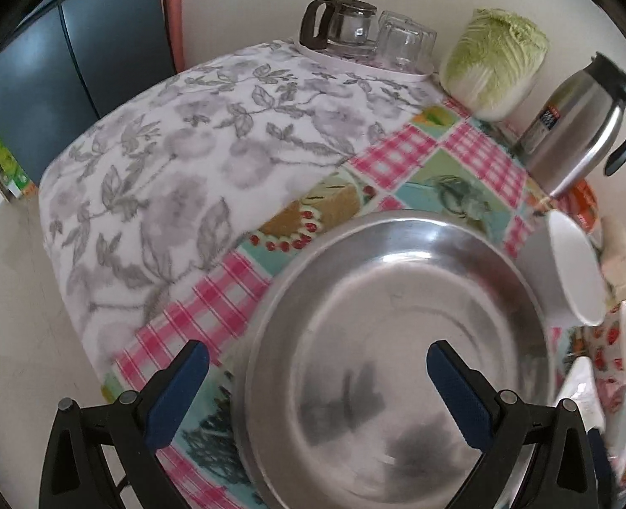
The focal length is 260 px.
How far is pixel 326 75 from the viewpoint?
30.9cm

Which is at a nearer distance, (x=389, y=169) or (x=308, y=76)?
(x=389, y=169)

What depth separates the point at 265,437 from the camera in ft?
0.35

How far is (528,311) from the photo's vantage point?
0.15m

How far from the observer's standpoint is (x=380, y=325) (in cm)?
16.3

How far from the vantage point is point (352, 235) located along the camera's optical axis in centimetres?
15.4

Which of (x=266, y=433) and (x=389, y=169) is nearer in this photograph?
(x=266, y=433)

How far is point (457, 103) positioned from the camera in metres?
0.33

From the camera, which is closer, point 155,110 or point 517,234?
point 517,234

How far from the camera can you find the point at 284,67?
1.029 feet

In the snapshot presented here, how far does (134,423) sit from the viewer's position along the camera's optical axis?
4.9cm

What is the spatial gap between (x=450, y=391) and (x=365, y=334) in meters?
0.08

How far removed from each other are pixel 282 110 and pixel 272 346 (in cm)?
24.5

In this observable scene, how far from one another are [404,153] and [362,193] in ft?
0.27

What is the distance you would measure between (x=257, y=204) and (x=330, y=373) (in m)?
0.13

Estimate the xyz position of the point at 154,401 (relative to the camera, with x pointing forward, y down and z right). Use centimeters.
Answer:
(6.0, 4.5, -5.0)

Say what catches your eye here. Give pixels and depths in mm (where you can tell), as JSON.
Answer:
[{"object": "grey floral cloth", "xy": [183, 156], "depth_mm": 214}, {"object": "steel thermos jug", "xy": [578, 127]}, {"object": "white bowl", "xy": [574, 270]}, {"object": "round steel plate", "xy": [393, 337], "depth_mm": 160}, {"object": "glass pot", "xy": [339, 26]}, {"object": "cabbage", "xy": [494, 59]}]

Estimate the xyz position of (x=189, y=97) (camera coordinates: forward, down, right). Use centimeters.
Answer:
(26.4, -20.7, -16.1)
